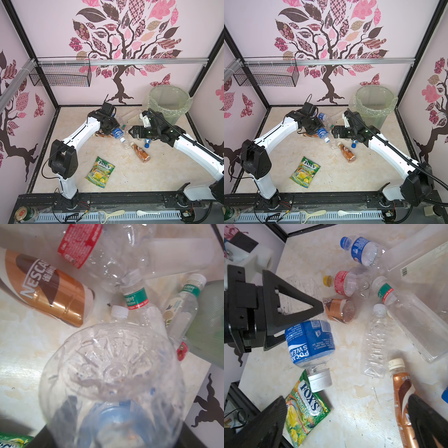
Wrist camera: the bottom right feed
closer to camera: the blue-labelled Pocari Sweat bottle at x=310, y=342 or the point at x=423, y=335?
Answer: the blue-labelled Pocari Sweat bottle at x=310, y=342
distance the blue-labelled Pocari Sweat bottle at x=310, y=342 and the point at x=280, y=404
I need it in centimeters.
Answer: 8 cm
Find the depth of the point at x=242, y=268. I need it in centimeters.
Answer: 14 cm
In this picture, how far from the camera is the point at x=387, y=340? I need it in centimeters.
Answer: 29 cm
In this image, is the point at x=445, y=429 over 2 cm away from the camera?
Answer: yes
